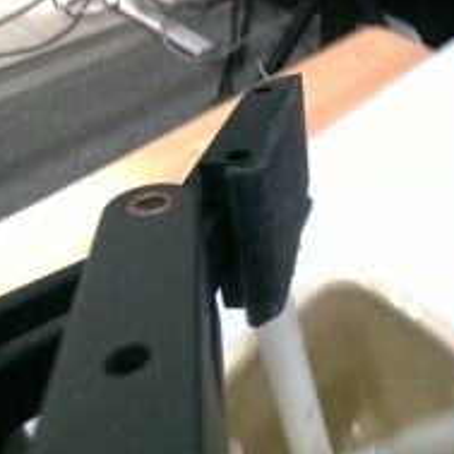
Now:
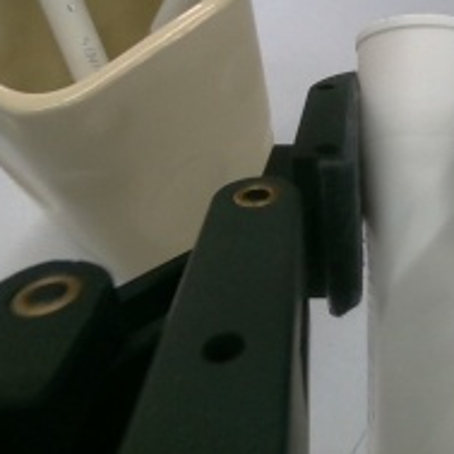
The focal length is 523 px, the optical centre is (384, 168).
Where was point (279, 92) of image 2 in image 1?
hidden
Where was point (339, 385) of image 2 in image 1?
out of view
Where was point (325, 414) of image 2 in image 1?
out of view
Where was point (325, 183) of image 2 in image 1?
on the gripper
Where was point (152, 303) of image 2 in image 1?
on the gripper
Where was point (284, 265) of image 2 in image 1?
on the gripper
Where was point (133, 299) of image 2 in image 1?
on the gripper
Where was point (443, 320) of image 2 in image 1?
out of view
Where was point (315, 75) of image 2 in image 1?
out of view
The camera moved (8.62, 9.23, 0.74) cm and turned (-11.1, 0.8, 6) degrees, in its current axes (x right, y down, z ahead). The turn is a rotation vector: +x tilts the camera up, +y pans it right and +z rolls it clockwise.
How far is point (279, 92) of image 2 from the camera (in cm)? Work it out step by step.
Same point in image 1: hidden, so can't triangulate
Depth by eye ≈ 27.7 cm
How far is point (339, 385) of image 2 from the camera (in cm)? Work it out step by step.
Same point in image 1: out of view, so can't triangulate
Depth by eye ≈ 19.1 cm
